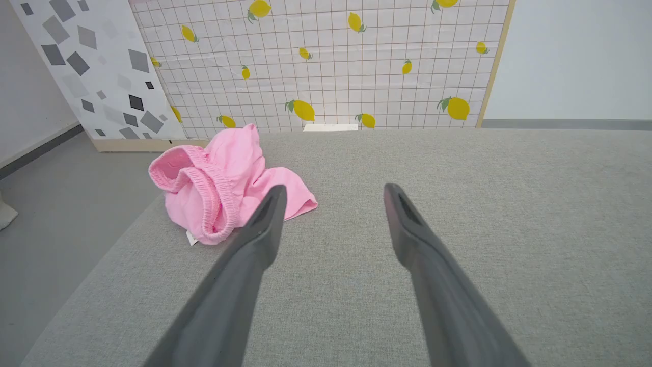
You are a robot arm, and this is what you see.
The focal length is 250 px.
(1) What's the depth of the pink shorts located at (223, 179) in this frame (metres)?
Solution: Maybe 0.288 m.
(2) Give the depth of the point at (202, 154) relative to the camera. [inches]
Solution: 12.9 in from the camera.
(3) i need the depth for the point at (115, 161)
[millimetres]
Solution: Roughly 1231 mm.
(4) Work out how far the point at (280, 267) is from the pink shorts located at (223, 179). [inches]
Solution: approx 4.7 in
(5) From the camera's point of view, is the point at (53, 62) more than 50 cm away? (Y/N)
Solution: Y
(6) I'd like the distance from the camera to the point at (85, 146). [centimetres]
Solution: Maybe 140.3 cm.
